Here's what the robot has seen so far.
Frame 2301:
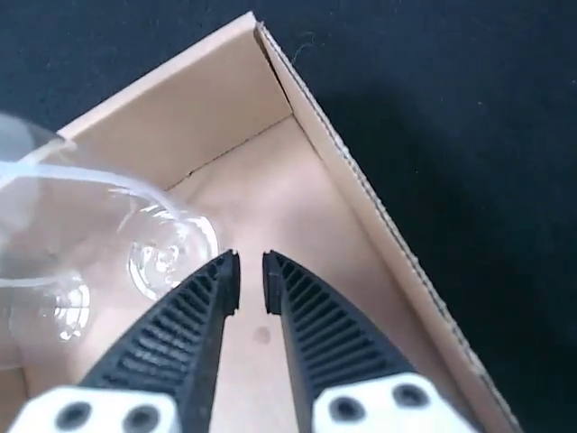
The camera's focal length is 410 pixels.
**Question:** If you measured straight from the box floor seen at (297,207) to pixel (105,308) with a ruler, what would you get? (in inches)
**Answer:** 3.4

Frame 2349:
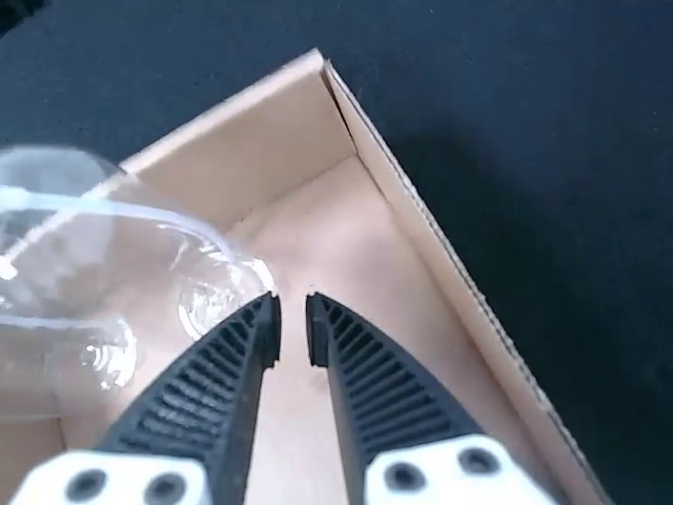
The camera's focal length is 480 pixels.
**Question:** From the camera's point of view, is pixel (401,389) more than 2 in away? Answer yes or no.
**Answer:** Yes

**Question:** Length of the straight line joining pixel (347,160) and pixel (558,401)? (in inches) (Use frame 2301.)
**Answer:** 3.7

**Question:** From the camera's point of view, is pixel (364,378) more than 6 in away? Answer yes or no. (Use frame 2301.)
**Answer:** No

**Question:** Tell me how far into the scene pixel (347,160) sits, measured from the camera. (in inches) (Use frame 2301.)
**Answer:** 3.8

